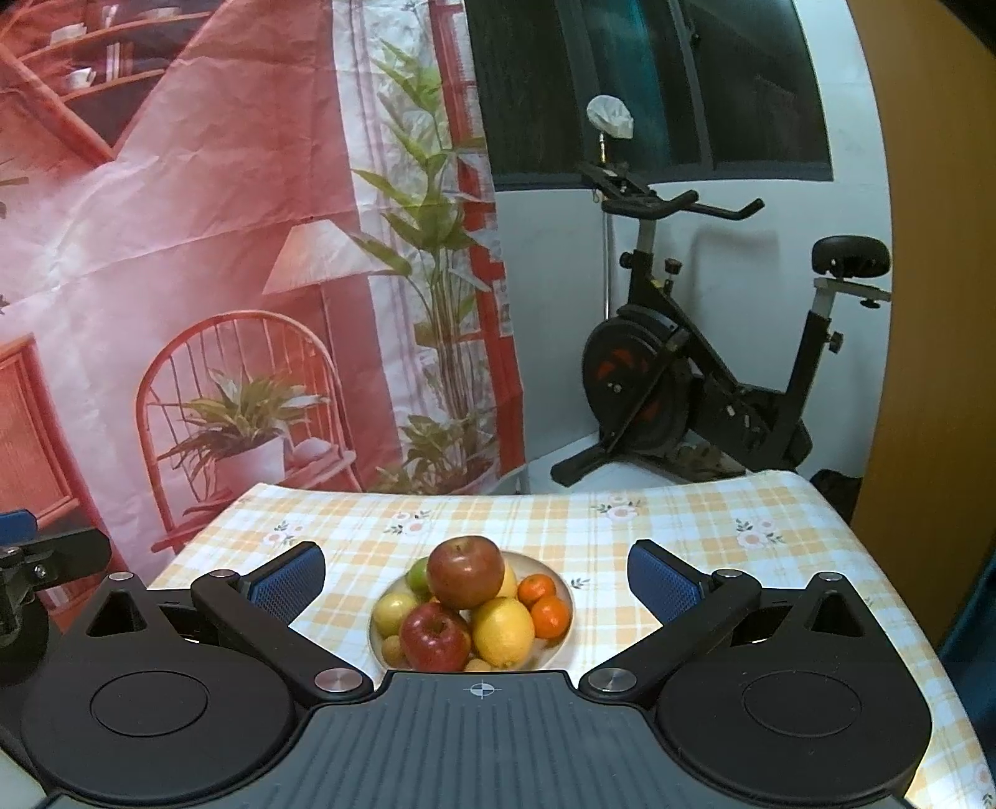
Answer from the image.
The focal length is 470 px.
the counter near [685, 529] or the large red apple near [465, 571] in front: the large red apple
object width the large red apple near [465, 571]: 0.06 m
dist the lemon near [503, 630] to the large red apple near [465, 571]: 0.06 m
camera depth of the lemon near [503, 630]: 0.35 m
